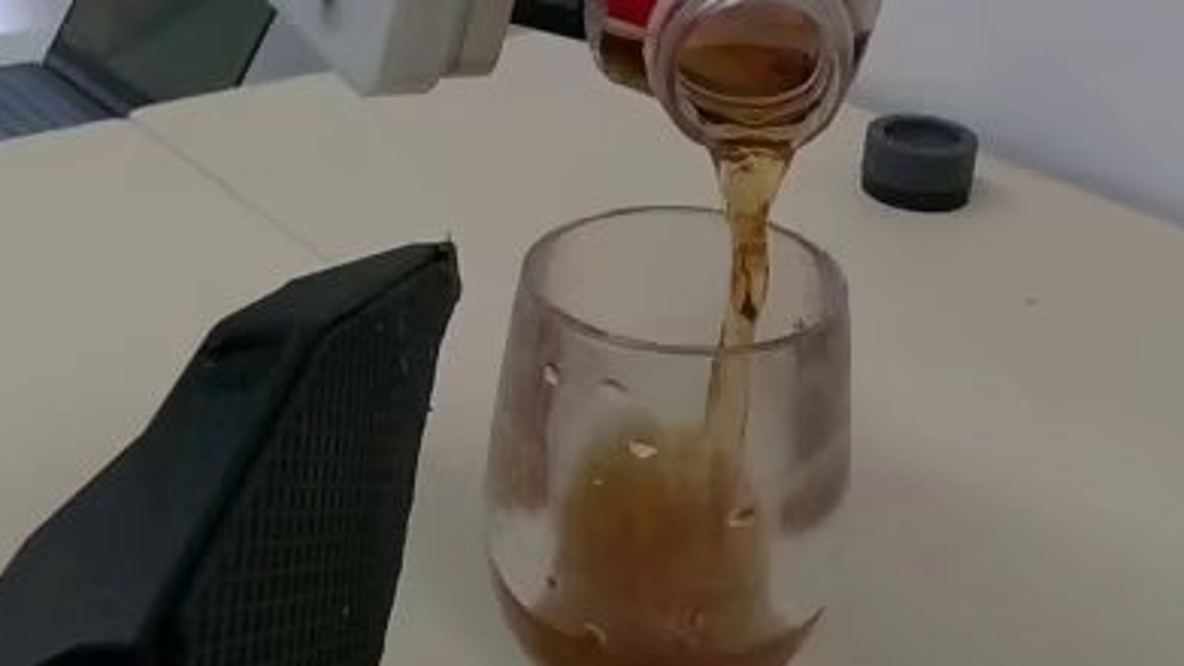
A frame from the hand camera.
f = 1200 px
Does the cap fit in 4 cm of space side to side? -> nope
